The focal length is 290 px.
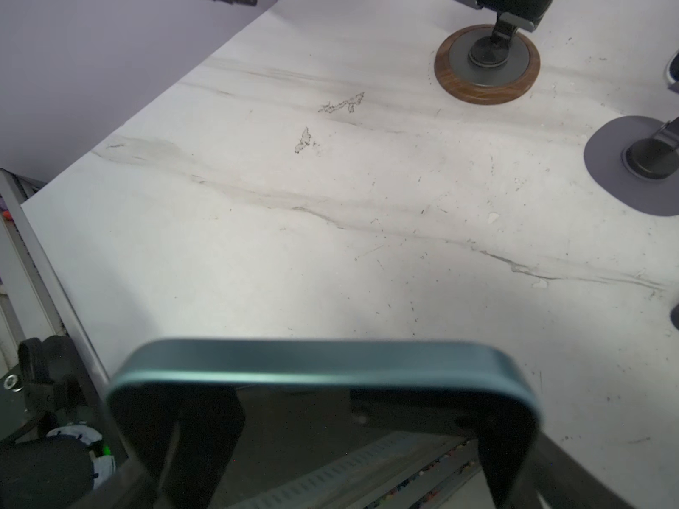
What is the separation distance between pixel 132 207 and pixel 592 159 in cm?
40.4

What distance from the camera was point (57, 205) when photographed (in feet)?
0.94

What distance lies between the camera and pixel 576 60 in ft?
0.85

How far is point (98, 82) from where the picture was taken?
0.31 meters

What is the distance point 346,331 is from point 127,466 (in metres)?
0.15

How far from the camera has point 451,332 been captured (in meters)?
0.20

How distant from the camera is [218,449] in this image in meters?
0.07

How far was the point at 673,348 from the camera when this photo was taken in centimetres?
17.9

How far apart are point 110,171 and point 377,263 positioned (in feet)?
0.93

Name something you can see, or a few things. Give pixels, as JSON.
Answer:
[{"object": "phone", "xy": [320, 366]}]

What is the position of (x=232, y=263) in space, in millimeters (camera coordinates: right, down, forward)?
(-88, 6, 240)

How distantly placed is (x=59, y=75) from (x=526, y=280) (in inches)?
18.60

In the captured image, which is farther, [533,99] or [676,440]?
[533,99]

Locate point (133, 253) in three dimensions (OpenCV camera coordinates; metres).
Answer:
(-0.182, -0.002, 0.257)

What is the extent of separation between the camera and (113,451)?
0.621 feet

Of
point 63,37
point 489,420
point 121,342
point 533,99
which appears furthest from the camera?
point 63,37

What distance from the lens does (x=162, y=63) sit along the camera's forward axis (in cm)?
33.4
